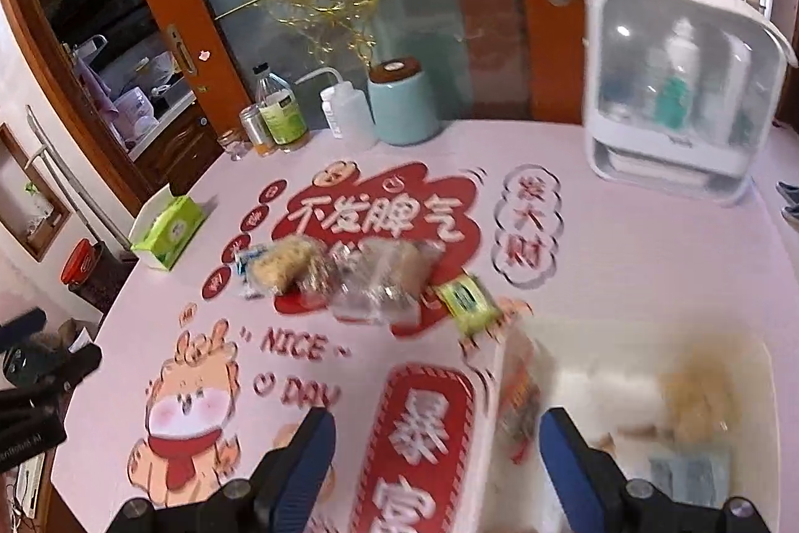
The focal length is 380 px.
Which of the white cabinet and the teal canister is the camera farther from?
The teal canister.
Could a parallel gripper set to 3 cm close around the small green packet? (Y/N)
N.
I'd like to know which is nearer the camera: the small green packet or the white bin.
The white bin.
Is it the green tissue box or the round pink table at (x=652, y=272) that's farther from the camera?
The green tissue box.
